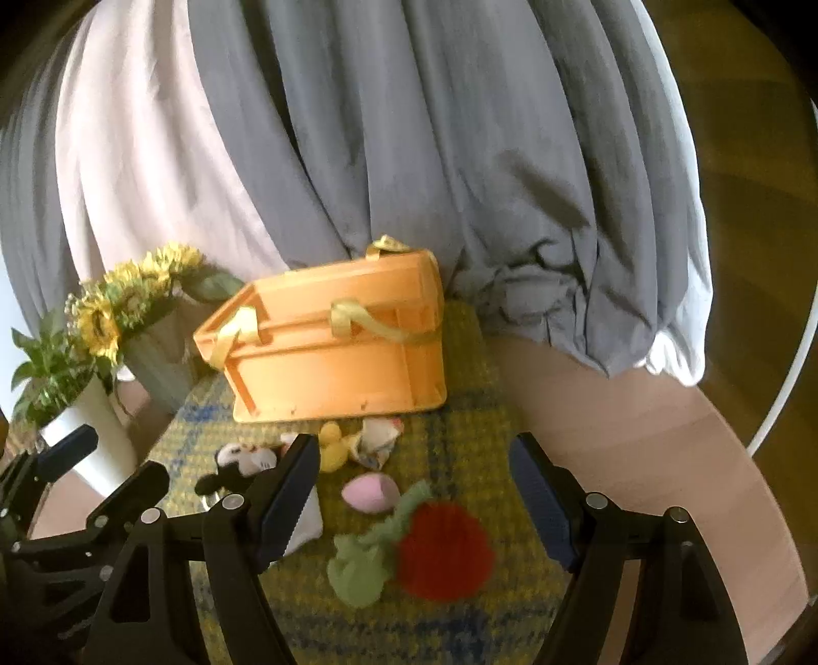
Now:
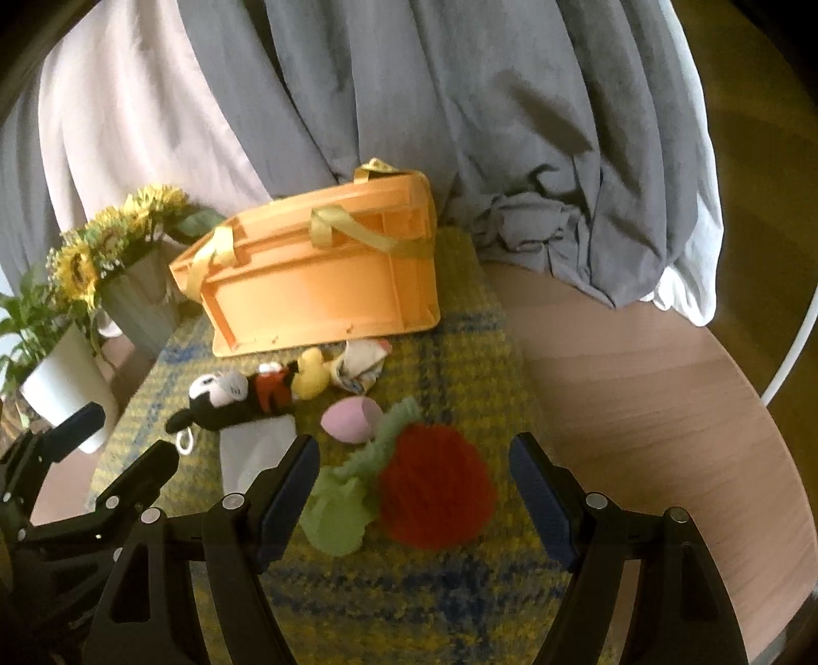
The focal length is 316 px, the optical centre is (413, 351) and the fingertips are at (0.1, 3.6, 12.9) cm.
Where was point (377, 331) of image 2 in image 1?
[389, 408]
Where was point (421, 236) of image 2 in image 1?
[430, 328]
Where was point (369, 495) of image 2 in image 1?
[386, 559]
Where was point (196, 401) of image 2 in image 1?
[224, 469]
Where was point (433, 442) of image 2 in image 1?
[441, 513]
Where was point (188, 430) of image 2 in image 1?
[216, 493]
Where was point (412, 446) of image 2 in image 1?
[425, 519]
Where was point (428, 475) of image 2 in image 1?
[436, 539]
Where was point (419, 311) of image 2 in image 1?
[428, 390]
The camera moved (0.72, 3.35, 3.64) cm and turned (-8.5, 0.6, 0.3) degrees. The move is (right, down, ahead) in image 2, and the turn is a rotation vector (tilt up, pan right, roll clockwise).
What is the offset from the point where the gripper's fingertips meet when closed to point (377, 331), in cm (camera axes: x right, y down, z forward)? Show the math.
Same point in image 1: (389, 408)
Lens distortion: small
Corrected for the turn = (389, 408) rotated by (8.5, -0.6, -0.3) degrees = (386, 361)
Shift in y = 361 - 331 = 30 px
Pixels from centre = 361 - 351 = 10 px
Depth = (focal length · move down - pixels from centre · move ahead) / shift = (316 · 3.35 - 10 · 3.64) / 30 = (1058.6 - 36.4) / 30 = 1022.2 / 30 = 34.1 cm
Right of the camera = (x - centre x) · depth / focal length = (377 - 413) · 34.1 / 316 = -3.9 cm
Down from the camera = (y - centre y) · depth / focal length = (331 - 351) · 34.1 / 316 = -2.2 cm
Offset = (right, down, depth) - fingertips = (-3.9, -2.2, 34.1) - (0.1, 3.6, 12.9) = (-4.0, -5.8, 21.2) cm
Between the fingers? no
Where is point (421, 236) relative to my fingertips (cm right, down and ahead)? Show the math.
Same point in image 1: (430, 328)
Lens distortion: too large to triangulate
Depth by eye ≈ 27.0 cm
Right of the camera ≈ 0.7 cm
Down from the camera ≈ -10.3 cm
Offset = (right, down, depth) - fingertips = (0.7, -10.3, 27.0) - (0.1, 3.6, 12.9) = (0.6, -13.9, 14.1) cm
Between the fingers? no
